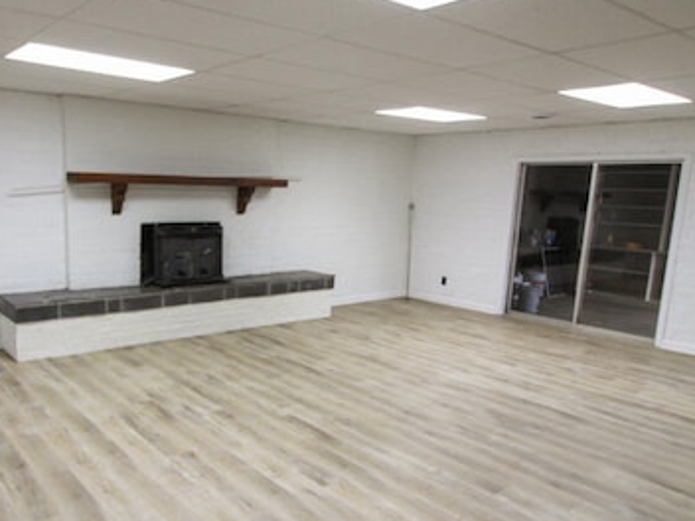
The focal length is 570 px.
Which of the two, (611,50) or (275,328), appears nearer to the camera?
(611,50)

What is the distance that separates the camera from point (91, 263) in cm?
529

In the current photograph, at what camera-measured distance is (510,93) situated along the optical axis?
4853 mm

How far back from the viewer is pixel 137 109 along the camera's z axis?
216 inches

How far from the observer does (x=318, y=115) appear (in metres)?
6.32

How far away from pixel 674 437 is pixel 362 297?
180 inches

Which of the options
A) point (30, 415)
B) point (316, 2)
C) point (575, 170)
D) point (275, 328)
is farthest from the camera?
point (575, 170)

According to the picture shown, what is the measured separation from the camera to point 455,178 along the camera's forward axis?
27.1ft

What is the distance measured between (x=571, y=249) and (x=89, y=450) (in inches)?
289

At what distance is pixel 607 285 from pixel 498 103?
5229 millimetres

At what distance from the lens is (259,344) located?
5.59 meters

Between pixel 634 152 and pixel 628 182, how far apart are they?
1633mm

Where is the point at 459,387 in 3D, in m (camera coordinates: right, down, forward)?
(0.85, 1.04, 4.75)

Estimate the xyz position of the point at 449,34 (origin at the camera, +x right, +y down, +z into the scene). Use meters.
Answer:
(0.47, -1.11, 3.07)

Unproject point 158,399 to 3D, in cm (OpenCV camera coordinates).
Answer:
(-137, 101, 388)

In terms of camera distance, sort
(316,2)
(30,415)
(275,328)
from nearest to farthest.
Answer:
(316,2) → (30,415) → (275,328)

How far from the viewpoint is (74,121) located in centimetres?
504

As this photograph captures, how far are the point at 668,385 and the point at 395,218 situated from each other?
13.7ft

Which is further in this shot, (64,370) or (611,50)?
(64,370)

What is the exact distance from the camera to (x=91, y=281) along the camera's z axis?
5.30 meters

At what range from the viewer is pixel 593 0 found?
261 centimetres

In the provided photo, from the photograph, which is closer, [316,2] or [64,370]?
[316,2]

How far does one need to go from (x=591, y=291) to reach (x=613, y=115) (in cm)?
372
